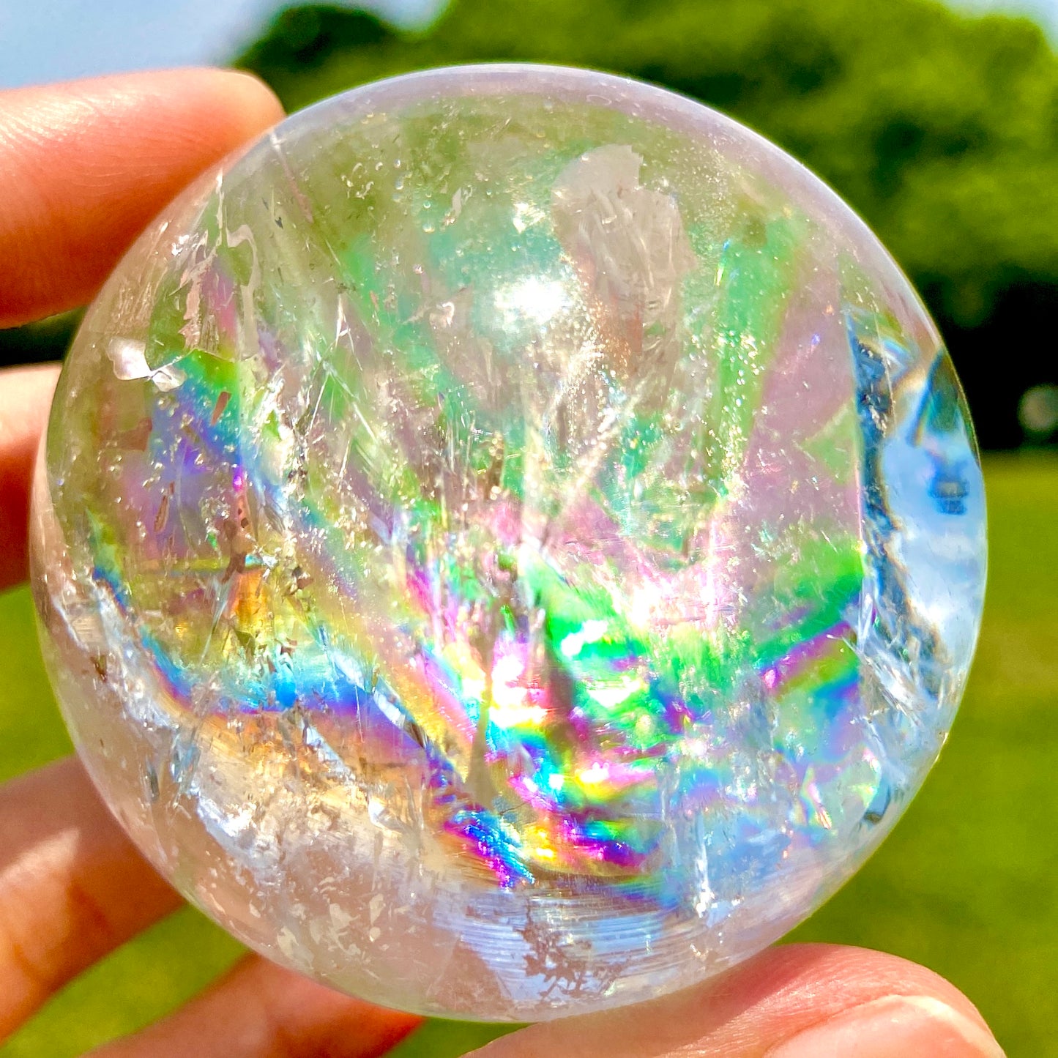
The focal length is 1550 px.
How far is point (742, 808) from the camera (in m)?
0.101
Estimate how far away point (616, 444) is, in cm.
9.7
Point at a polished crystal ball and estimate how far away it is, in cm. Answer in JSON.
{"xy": [508, 539], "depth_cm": 9.6}
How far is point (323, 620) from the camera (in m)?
0.097
